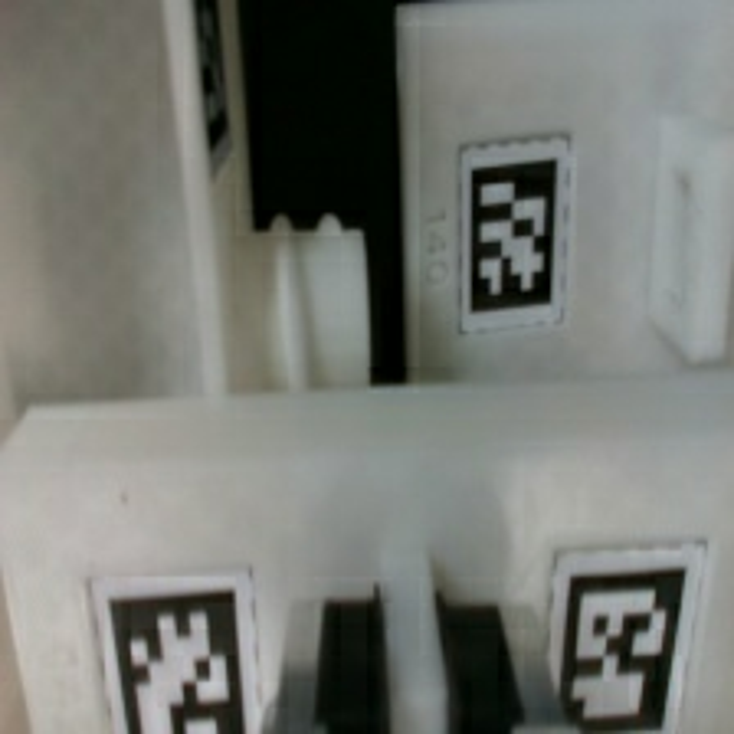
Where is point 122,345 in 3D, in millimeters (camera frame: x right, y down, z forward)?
(-61, -2, 127)

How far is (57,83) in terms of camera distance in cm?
11.4

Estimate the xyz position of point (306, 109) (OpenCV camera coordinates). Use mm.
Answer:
(-15, -33, 122)

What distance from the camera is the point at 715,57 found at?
11.9 centimetres

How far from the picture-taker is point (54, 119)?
0.12 metres

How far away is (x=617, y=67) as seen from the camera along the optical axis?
11.7 centimetres

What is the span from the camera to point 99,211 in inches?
4.74

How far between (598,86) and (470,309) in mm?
40

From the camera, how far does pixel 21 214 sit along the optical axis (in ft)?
0.39

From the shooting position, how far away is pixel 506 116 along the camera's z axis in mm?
118

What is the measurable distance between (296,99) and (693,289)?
9.1 cm

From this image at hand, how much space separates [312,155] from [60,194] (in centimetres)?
5.8

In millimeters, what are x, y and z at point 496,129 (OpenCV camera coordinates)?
(28, -30, 118)

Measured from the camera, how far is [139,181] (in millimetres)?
119

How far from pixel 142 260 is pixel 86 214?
0.01m

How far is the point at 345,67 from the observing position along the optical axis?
0.394 feet

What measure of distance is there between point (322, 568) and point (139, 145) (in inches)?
3.01
